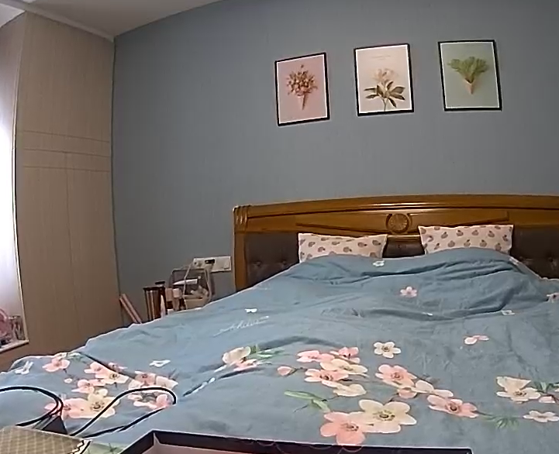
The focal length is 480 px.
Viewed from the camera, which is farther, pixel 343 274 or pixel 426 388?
pixel 343 274

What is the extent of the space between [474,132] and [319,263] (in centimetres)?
104.8

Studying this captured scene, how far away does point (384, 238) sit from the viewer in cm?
229.2

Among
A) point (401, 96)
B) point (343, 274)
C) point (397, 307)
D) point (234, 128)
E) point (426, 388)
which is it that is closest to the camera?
point (426, 388)

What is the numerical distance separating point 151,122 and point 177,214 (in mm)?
652

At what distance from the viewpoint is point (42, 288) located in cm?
247.9

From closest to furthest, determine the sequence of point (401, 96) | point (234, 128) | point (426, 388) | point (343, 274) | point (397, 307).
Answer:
1. point (426, 388)
2. point (397, 307)
3. point (343, 274)
4. point (401, 96)
5. point (234, 128)

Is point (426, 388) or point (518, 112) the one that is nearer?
point (426, 388)

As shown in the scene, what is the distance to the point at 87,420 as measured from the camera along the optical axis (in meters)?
0.792

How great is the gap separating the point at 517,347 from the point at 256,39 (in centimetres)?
232.8

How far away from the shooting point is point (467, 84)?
2279mm

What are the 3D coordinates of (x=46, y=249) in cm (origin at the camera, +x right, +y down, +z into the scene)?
(-134.6, 6.1, 253.2)

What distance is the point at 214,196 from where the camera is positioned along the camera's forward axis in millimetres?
2809

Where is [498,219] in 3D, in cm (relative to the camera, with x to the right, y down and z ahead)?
(104.2, -6.9, 213.7)

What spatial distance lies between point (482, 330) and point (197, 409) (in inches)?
33.50

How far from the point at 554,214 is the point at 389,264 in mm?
875

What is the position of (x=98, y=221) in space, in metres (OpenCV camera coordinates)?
(-1.172, -0.078, 2.957)

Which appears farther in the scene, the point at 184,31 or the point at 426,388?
the point at 184,31

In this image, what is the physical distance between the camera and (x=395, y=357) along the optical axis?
3.099 feet

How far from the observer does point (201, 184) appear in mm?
2841

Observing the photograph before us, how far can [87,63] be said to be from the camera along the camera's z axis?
2882 millimetres

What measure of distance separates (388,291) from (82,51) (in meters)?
2.489

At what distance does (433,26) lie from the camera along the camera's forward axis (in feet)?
7.690
